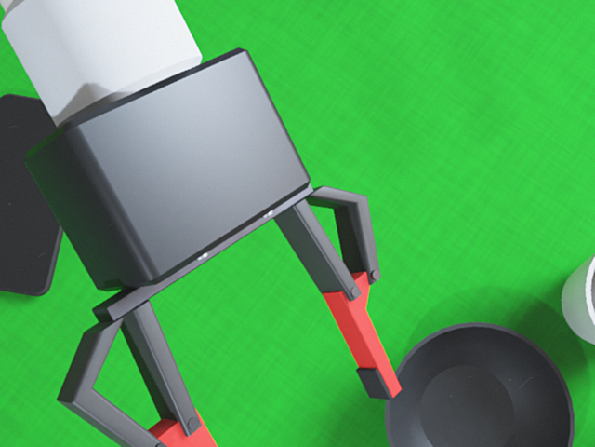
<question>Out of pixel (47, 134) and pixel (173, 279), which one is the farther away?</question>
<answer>Farther: pixel (47, 134)</answer>
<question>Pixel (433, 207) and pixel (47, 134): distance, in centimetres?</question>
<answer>I'd say 30cm.</answer>
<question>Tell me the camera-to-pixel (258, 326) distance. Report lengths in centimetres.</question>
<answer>It's about 52cm away.</answer>
